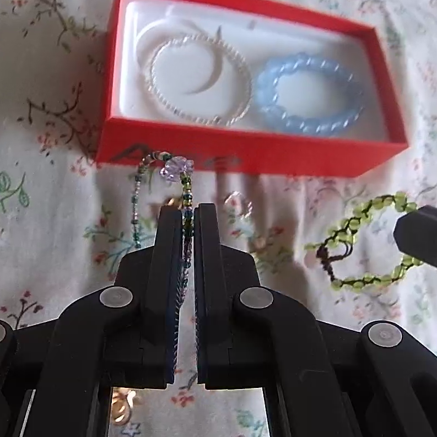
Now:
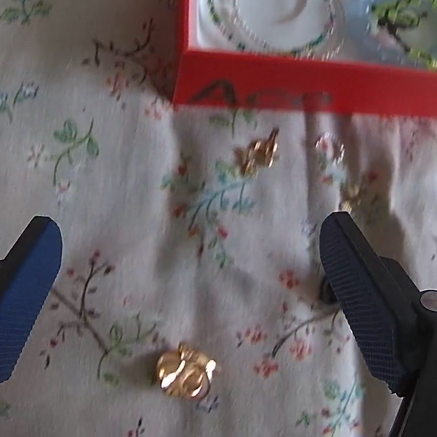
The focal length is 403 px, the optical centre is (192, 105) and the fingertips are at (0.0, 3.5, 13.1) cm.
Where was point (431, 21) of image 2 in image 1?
[337, 91]
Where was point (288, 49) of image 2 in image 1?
[199, 117]
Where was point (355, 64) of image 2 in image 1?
[257, 132]
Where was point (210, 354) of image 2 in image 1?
[130, 385]
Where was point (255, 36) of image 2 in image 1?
[171, 105]
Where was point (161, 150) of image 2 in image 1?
[84, 203]
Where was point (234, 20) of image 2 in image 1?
[153, 90]
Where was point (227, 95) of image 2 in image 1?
[145, 156]
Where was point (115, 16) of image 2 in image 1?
[48, 78]
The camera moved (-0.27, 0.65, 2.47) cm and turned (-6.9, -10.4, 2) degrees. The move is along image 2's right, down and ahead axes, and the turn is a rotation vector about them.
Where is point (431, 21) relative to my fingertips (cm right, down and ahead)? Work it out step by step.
In image 1: (337, 91)
Lens distortion: too large to triangulate
Estimated depth ≈ 19.0 cm
Right of the camera ≈ 13.2 cm
Down from the camera ≈ -4.6 cm
Offset = (right, down, depth) - fingertips = (13.2, -4.6, 19.0) - (0.0, 3.5, 13.1) = (13.2, -8.1, 5.9) cm
Between the fingers? no
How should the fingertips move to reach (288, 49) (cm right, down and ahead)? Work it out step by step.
In image 1: (199, 117)
Lens distortion: too large to triangulate
Estimated depth ≈ 18.8 cm
Right of the camera = (x - centre x) × depth / focal length = (288 - 192) × 18.8 / 403 = 4.5 cm
Down from the camera = (y - centre y) × depth / focal length = (49 - 105) × 18.8 / 403 = -2.6 cm
Offset = (right, down, depth) - fingertips = (4.5, -2.6, 18.8) - (0.0, 3.5, 13.1) = (4.5, -6.1, 5.7) cm
Between the fingers? no
